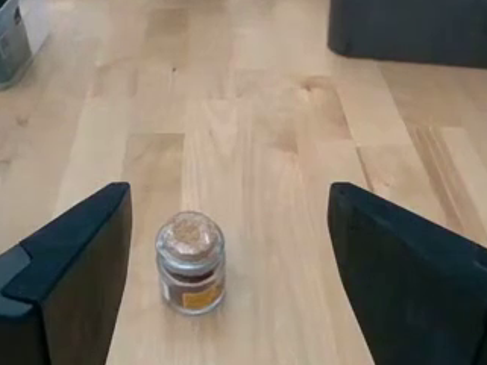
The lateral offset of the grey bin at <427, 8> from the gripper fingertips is 8in right.
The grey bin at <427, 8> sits 17in from the camera.
